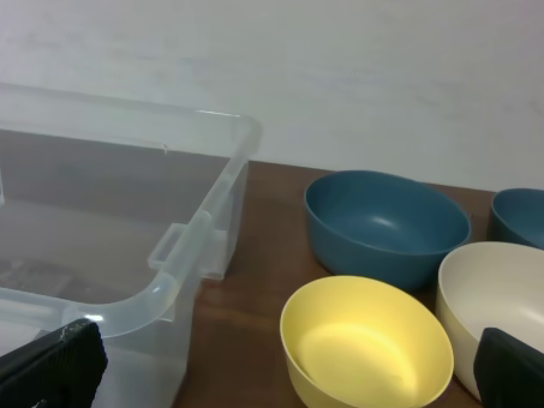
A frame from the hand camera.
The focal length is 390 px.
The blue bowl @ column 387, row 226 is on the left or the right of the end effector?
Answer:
I'd say right.
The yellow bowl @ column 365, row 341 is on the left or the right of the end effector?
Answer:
I'd say right.
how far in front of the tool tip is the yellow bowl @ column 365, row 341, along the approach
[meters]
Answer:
It's 0.173 m.
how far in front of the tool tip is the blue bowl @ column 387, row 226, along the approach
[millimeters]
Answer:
The blue bowl @ column 387, row 226: 356 mm.
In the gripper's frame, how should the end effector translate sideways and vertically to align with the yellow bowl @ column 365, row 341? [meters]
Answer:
Shift 0.065 m to the right and 0.153 m down.
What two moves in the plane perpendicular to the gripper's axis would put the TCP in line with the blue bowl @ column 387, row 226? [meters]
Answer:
In the gripper's frame, pointing the fingers straight at the blue bowl @ column 387, row 226 calls for a shift of 0.124 m to the right and 0.139 m down.
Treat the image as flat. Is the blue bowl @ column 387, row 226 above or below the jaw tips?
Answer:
In the image, the blue bowl @ column 387, row 226 is above the jaw tips.
